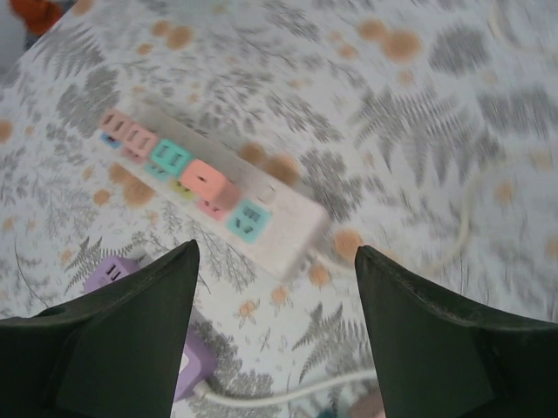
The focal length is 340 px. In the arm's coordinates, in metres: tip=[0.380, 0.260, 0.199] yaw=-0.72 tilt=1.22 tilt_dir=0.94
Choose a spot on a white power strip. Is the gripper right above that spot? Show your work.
White power strip: pixel (272, 224)
Where the gripper would land: (329, 293)
Gap right in the image ≈ -0.046 m
Gap up in the image ≈ 0.060 m
Image right, in the arm's axes = (cos(yaw), sin(yaw)) = (cos(-0.72), sin(-0.72)) = (0.752, -0.659)
Image up, in the arm's axes = (-sin(yaw), cos(yaw)) = (0.659, 0.752)
Move = gap right × image right + gap up × image up = -0.046 × (0.752, -0.659) + 0.060 × (0.659, 0.752) = (0.005, 0.075) m
Goal = tip + move = (0.380, 0.260) + (0.005, 0.075) = (0.385, 0.335) m
Distance to move = √(0.005² + 0.075²) = 0.075 m
Lined up (within 0.02 m)? 0.075 ≥ 0.02, so no
